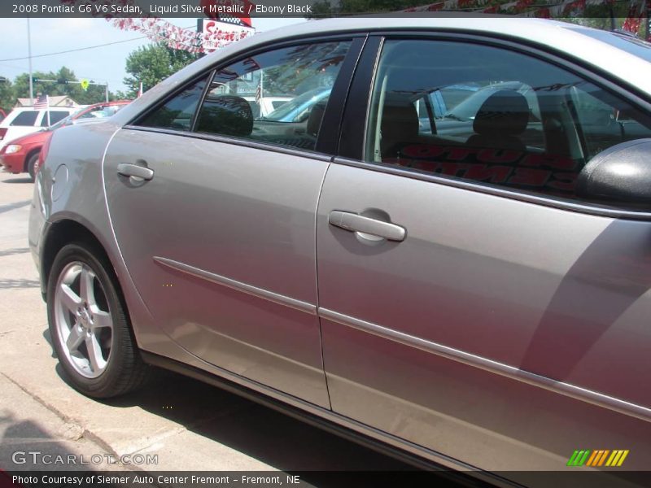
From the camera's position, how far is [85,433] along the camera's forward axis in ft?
9.14

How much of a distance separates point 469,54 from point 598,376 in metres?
1.06

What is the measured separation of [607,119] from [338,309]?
0.96m

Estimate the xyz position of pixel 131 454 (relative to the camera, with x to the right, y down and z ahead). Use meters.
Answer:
(-0.80, 0.87, 2.65)

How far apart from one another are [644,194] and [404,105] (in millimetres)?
888

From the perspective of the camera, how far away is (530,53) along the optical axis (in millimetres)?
1887

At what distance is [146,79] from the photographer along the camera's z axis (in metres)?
65.3

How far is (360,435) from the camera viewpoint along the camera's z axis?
2.11 m

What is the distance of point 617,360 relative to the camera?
1.54 m

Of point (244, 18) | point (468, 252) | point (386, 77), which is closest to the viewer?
point (468, 252)

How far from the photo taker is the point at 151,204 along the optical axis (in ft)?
8.40

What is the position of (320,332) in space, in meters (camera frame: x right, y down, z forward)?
(-0.02, 0.29, 2.09)

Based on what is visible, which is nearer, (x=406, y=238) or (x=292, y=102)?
(x=406, y=238)

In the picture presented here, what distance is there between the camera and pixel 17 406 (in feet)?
9.89

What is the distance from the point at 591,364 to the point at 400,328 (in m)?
0.53

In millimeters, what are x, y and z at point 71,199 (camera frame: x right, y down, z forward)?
(-1159, -202, 2924)

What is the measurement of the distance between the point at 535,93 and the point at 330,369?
1086 mm

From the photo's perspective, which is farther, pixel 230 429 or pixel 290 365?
pixel 230 429

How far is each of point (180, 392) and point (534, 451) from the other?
206cm

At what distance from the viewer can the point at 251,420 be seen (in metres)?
3.02

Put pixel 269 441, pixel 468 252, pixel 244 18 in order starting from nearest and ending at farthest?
pixel 468 252 < pixel 269 441 < pixel 244 18

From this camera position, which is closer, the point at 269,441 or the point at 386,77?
the point at 386,77

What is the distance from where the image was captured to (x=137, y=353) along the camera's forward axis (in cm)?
287
